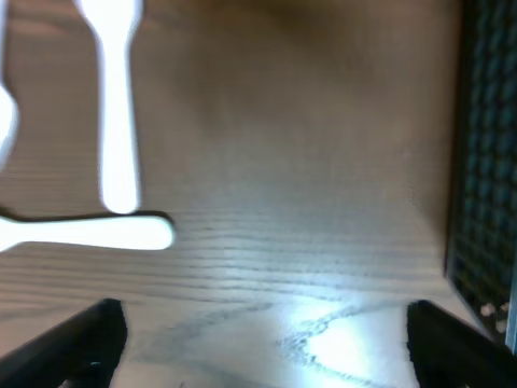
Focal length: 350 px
Compute the real length of the white handle at pixel (133, 232).
Answer: 4.1 inches
Does the white handle at pixel (133, 232) have a width larger than 0.3 inches?
Answer: Yes
Camera distance of the white handle at pixel (133, 232)?
Answer: 9.1 inches
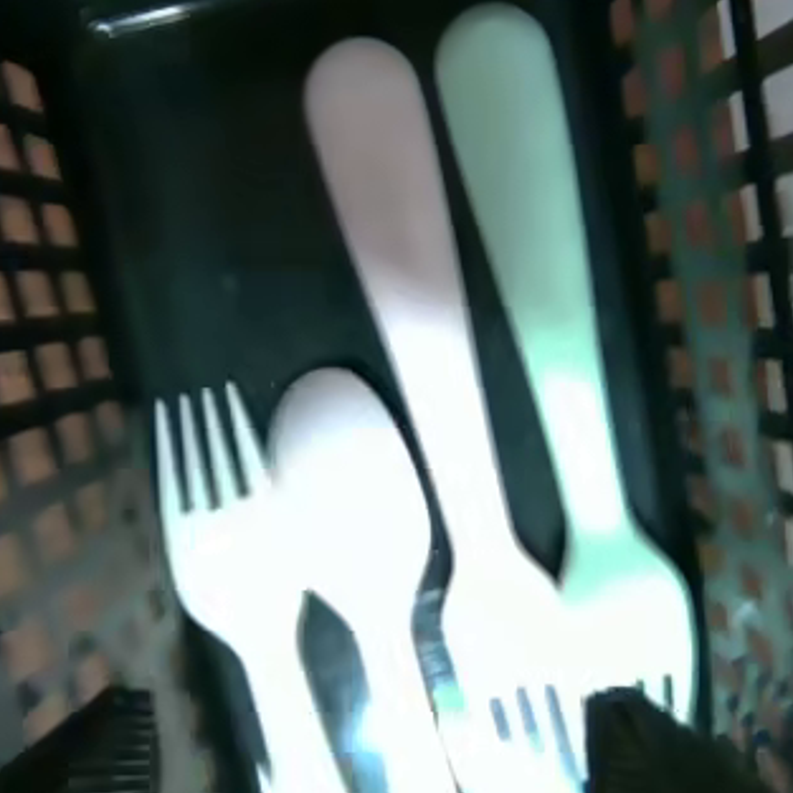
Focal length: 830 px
Camera distance of the white handle at pixel (366, 105)?
Answer: 6.3 inches
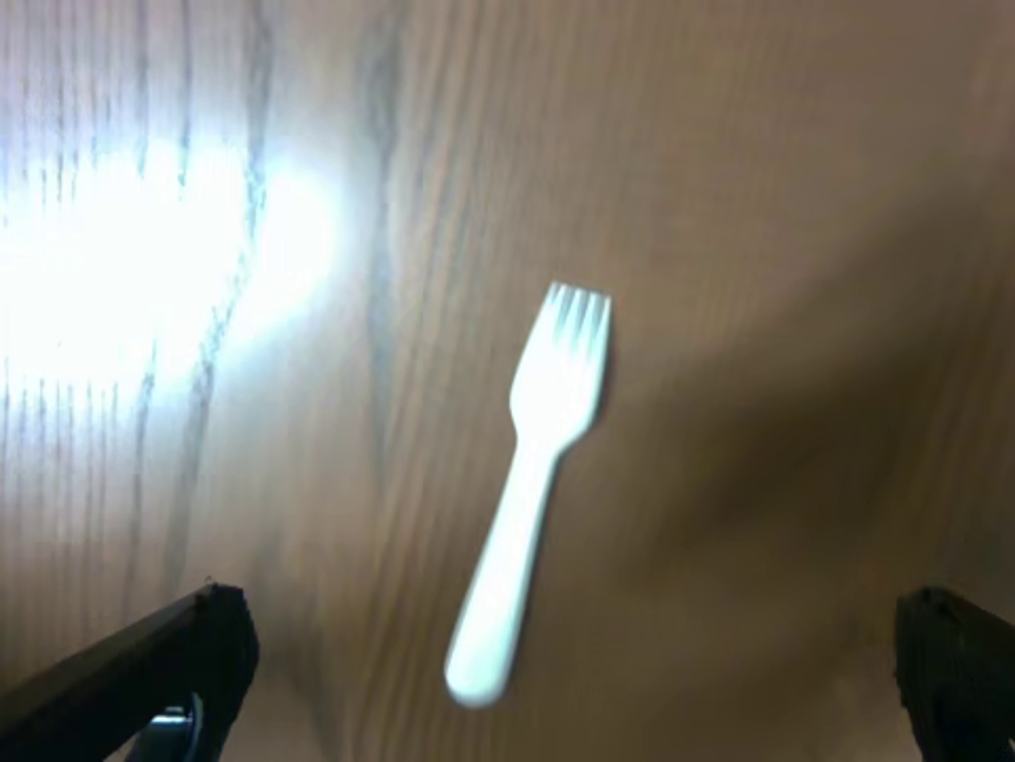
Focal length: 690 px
Camera distance of the white handle?
Answer: 10.2 inches
